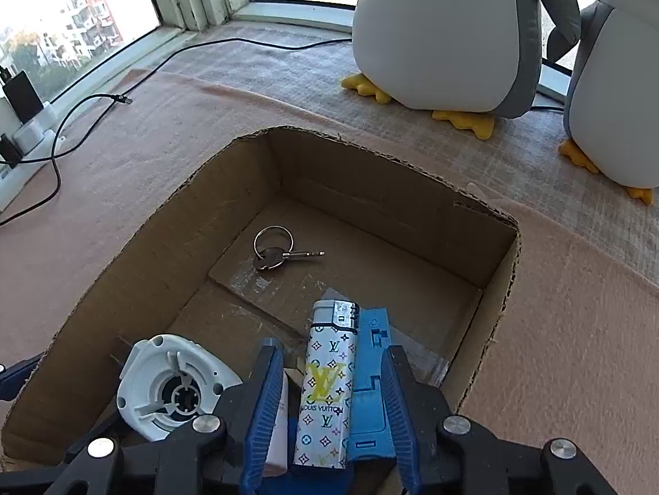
Input: will need to grip the patterned lighter, how wide is it
Measure in m. A rough figure will do. Leave out the unit.
Output: 0.02
Input: For this image, determine the depth of the cardboard box at column 408, row 244. Measure in m. A rough figure will do. Leave out the unit.
Output: 0.21
